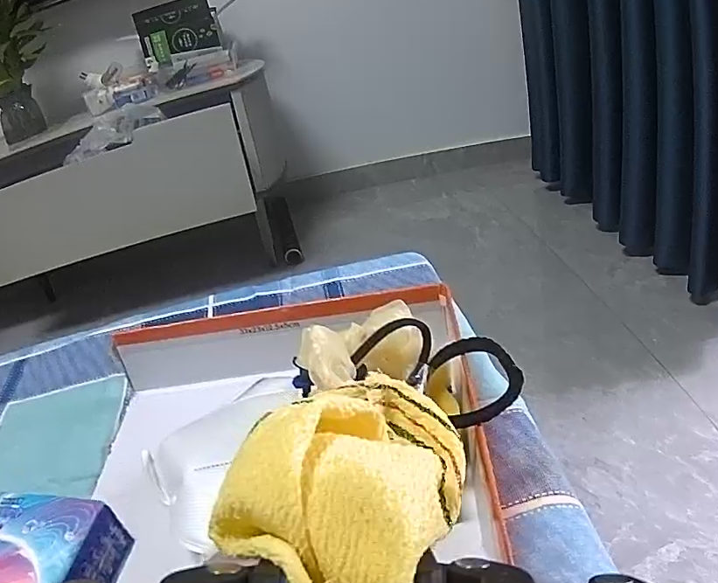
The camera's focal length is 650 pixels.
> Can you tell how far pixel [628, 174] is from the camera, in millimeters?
1235
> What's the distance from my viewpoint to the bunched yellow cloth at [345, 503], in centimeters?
11.1
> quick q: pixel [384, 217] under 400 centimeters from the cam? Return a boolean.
true
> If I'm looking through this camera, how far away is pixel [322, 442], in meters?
0.120
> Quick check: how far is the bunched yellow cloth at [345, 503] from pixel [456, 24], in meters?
1.764
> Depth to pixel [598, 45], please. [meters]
1.234
